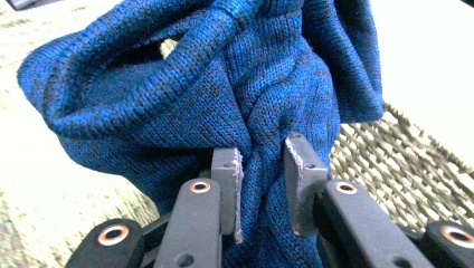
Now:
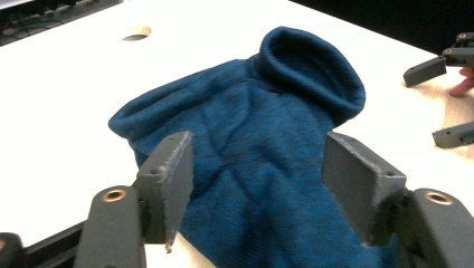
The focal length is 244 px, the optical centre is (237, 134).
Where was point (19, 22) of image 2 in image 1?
out of view
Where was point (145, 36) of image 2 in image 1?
out of view
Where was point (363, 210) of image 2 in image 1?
on the gripper
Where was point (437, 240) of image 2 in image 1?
on the gripper
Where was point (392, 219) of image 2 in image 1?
on the gripper
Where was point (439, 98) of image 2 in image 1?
out of view
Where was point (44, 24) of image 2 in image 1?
out of view
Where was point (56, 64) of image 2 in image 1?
out of view
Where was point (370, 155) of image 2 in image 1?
on the gripper
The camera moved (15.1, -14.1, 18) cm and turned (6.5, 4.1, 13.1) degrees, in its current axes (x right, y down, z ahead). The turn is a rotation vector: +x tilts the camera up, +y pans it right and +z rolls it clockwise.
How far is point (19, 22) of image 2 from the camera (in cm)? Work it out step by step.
Same point in image 1: out of view, so can't triangulate
Estimated depth ≈ 150.8 cm
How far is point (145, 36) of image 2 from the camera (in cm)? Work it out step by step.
Same point in image 1: out of view, so can't triangulate
Estimated depth ≈ 34.8 cm
